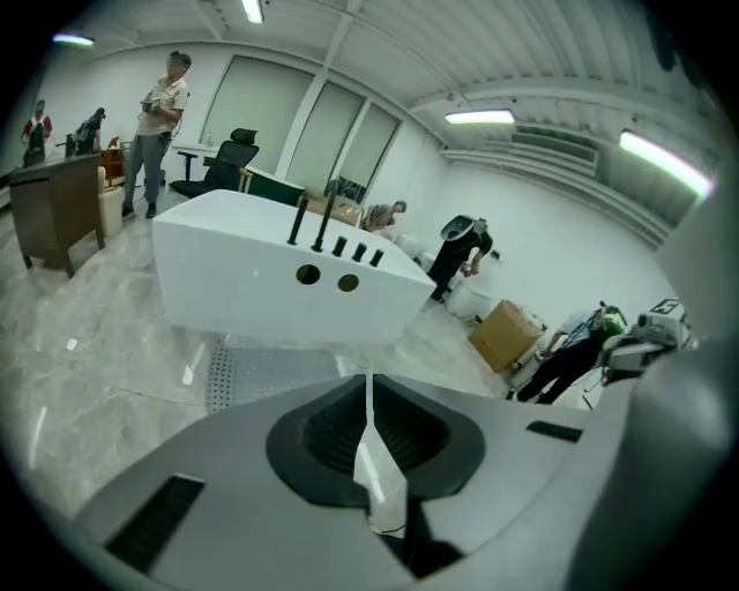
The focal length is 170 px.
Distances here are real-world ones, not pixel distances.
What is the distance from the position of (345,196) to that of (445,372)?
356.6cm

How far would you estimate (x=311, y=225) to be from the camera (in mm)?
946

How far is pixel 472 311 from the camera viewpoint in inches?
93.00

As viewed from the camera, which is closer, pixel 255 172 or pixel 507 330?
pixel 507 330

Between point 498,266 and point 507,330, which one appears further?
point 498,266

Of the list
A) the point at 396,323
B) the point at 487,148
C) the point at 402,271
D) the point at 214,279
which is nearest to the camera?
the point at 214,279

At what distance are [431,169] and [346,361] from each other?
427.7 centimetres

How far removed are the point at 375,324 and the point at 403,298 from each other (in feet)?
0.82

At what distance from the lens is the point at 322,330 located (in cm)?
99.0

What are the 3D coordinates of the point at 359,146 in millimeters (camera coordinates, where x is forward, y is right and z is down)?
(2790, -174, -2887)

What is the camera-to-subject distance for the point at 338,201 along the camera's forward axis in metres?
2.15

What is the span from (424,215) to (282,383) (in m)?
4.25

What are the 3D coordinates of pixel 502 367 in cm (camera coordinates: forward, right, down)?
(158.3, 150.3, 82.9)

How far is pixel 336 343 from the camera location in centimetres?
108.6

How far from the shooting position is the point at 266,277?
2.206 ft

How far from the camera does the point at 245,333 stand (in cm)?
81.0

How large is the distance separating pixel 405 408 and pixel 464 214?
382.0 cm

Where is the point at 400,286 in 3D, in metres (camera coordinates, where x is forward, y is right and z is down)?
(0.971, 0.177, -0.040)

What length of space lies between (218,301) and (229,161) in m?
1.63

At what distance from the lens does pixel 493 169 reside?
2.41m

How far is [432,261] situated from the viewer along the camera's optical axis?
2794 mm

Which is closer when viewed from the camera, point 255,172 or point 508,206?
point 255,172

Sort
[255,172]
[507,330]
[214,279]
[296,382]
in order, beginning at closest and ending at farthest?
[214,279], [296,382], [507,330], [255,172]
